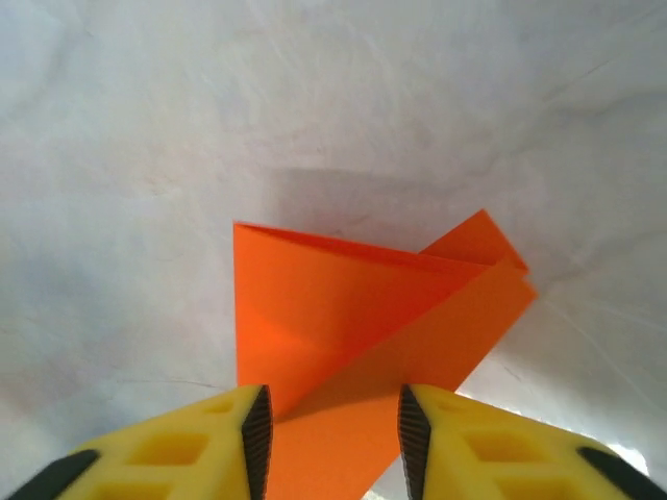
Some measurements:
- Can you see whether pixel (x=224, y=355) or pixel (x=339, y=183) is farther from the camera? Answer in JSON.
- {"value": "pixel (x=224, y=355)"}
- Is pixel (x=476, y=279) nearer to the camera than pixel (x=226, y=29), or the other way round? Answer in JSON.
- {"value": "pixel (x=476, y=279)"}
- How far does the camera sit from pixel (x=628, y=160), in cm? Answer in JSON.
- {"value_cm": 8}
